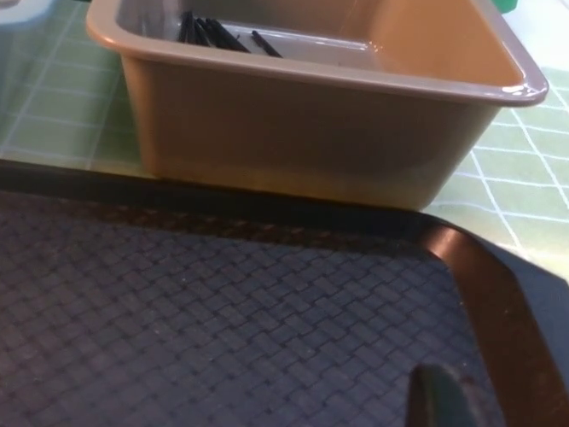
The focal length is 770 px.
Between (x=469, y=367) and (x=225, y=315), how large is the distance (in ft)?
0.36

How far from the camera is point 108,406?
295mm

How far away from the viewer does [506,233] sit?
0.44m

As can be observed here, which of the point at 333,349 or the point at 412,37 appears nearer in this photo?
the point at 333,349

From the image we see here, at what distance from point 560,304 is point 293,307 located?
0.12 metres

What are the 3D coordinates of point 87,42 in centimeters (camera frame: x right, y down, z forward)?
(-14.2, -12.3, 55.2)

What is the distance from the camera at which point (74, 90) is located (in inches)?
19.40

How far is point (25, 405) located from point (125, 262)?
9.3cm

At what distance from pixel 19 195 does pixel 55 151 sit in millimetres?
49

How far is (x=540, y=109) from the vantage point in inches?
22.78

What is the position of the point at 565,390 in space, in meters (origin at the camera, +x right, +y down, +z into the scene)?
(0.105, 0.067, 0.296)

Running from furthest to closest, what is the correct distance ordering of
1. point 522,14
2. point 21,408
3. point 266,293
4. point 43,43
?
point 522,14 > point 43,43 > point 266,293 > point 21,408

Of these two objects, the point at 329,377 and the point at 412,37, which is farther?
the point at 412,37

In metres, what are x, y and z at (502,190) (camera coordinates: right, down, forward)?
(0.133, -0.014, 0.478)

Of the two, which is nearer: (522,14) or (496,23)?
(496,23)

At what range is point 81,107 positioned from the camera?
478mm

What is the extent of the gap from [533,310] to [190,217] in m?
0.17

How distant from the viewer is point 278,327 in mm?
345

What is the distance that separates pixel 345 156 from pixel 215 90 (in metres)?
0.08

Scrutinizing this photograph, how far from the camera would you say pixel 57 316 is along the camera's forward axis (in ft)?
1.08

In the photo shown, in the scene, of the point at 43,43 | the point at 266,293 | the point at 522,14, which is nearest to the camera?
the point at 266,293

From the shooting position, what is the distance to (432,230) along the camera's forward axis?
411 mm

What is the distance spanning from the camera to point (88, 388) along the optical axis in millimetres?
299
